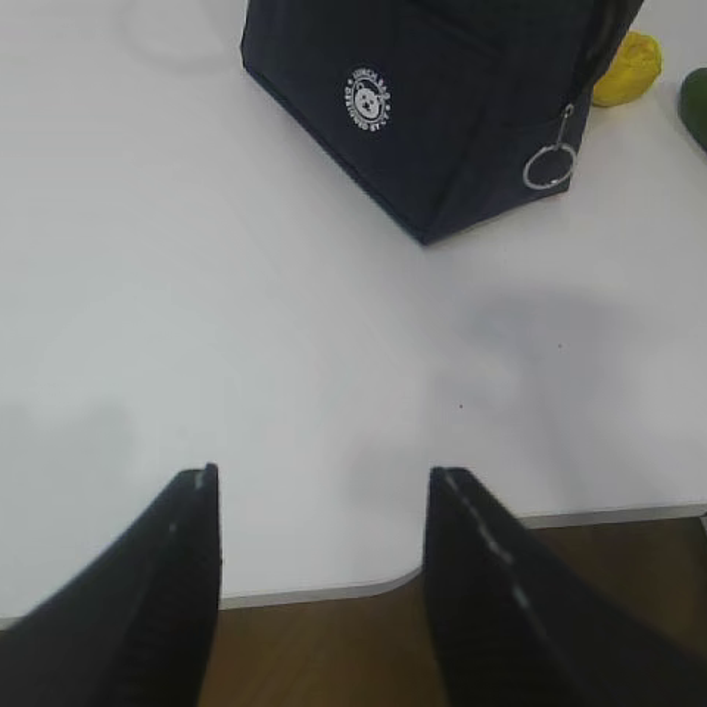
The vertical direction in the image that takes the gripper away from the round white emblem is down.
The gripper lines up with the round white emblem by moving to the right.
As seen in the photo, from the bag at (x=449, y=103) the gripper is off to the left.
